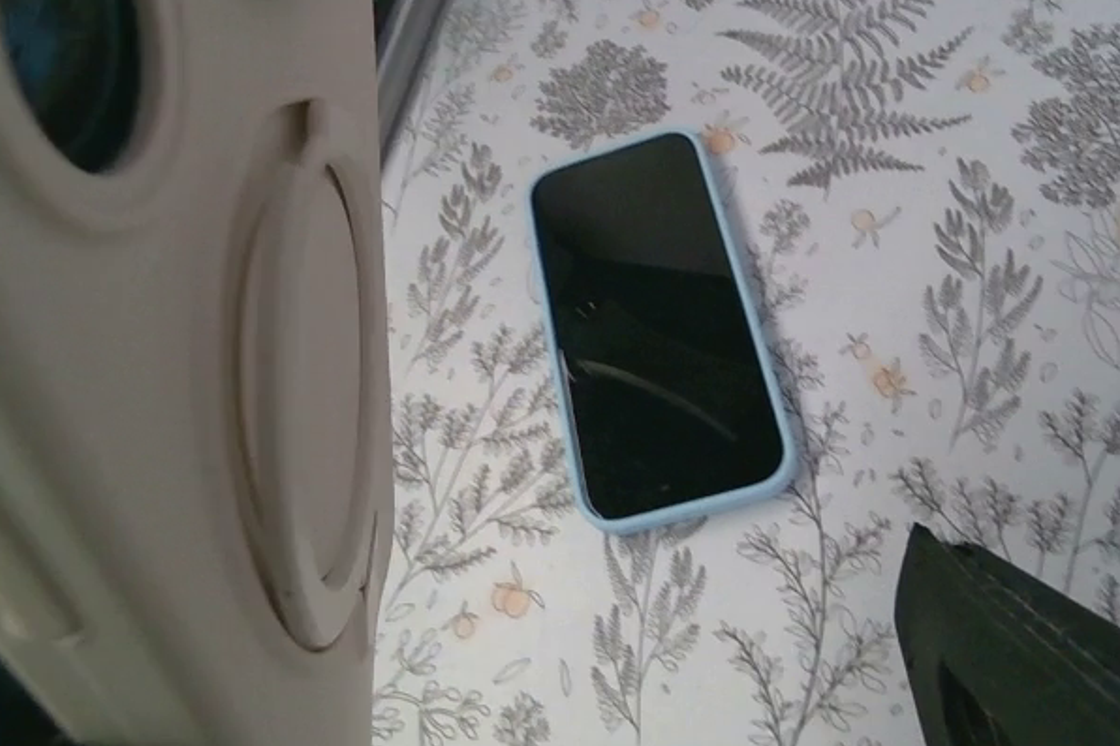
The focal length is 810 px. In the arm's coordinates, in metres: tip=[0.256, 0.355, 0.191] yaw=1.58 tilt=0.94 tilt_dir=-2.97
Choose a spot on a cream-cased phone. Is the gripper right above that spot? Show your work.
Cream-cased phone: pixel (94, 388)
Going straight down, the gripper lands at: (751, 680)
Gap right in the image: about -0.018 m
Gap up in the image: about 0.004 m
Image right, in the arm's axes = (cos(yaw), sin(yaw)) = (cos(1.58), sin(1.58)) = (-0.009, 1.000)
Image up, in the arm's axes = (-sin(yaw), cos(yaw)) = (-1.000, -0.009)
Move = gap right * image right + gap up * image up = -0.018 * (-0.009, 1.000) + 0.004 * (-1.000, -0.009) = (-0.004, -0.018) m
Goal = tip + move = (0.256, 0.355) + (-0.004, -0.018) = (0.252, 0.337) m
Length of the move = sqrt((-0.004)^2 + (-0.018)^2) = 0.018 m
Lined up (within 0.02 m)? 0.018 < 0.02, so yes
